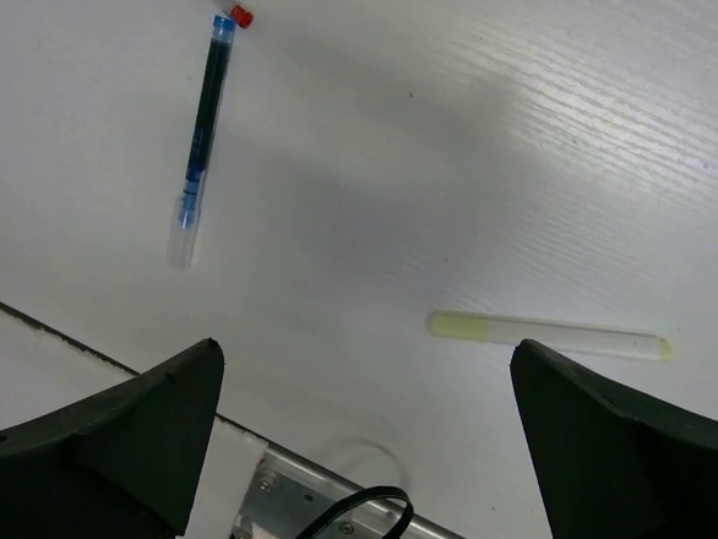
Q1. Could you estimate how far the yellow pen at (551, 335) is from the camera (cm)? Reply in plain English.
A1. The camera sees the yellow pen at (551, 335) at a depth of 25.4 cm.

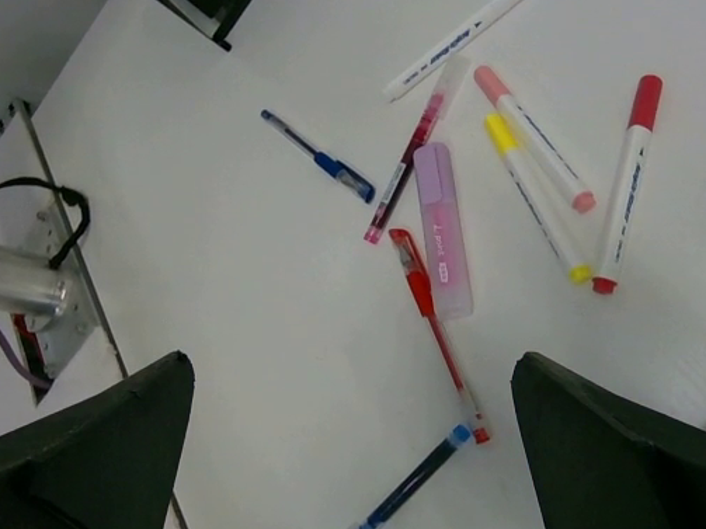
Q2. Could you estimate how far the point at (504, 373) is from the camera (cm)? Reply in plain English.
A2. The camera sees the point at (504, 373) at a depth of 31.4 cm.

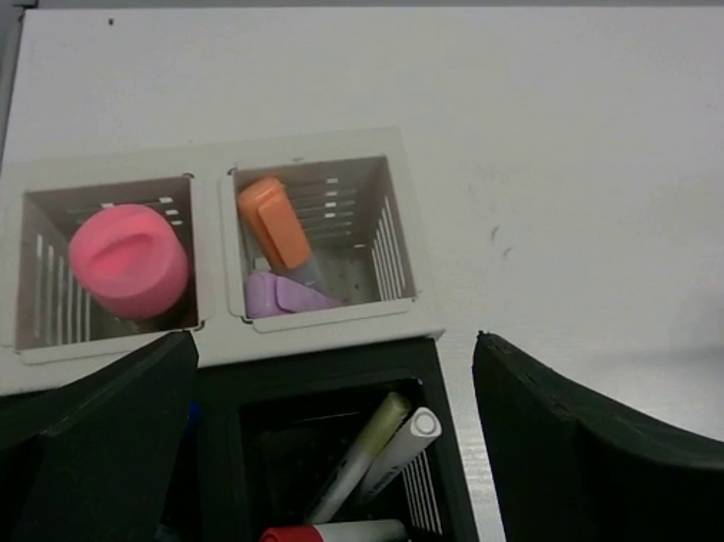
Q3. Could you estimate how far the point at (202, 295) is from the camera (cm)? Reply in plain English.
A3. The camera sees the point at (202, 295) at a depth of 23.7 cm.

